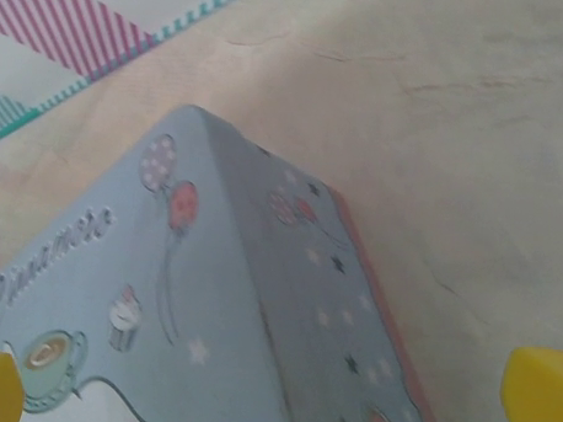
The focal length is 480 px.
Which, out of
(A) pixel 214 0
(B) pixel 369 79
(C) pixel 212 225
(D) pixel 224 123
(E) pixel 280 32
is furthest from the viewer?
(A) pixel 214 0

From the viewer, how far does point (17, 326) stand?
0.532 ft

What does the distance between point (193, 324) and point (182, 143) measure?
49mm

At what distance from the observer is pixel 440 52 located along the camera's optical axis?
17.8 cm

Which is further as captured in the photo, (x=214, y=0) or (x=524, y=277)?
(x=214, y=0)

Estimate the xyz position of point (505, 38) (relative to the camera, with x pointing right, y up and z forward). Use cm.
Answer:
(7.5, 5.8, 16.4)

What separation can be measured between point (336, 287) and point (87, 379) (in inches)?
2.90

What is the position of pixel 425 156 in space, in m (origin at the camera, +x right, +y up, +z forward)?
(0.050, 0.019, 0.171)

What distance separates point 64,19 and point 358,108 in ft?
0.74

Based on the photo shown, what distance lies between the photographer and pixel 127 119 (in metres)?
0.30

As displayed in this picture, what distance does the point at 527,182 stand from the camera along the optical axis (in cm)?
14.8

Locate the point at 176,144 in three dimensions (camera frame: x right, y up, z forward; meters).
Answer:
(-0.029, 0.019, 0.133)

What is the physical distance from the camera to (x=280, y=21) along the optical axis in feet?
0.78

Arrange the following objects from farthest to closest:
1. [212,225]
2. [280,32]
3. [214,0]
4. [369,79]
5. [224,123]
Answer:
[214,0] > [280,32] > [369,79] > [224,123] > [212,225]

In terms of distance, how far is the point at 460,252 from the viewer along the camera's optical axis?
155 mm

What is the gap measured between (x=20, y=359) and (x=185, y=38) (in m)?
0.20

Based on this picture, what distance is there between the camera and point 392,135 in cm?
18.1

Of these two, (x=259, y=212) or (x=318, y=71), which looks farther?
(x=318, y=71)

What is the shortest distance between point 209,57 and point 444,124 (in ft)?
0.48

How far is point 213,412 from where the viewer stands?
102mm

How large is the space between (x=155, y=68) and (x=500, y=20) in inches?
8.08

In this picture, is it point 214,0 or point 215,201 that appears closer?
point 215,201

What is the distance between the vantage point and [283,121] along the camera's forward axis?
21.7 centimetres
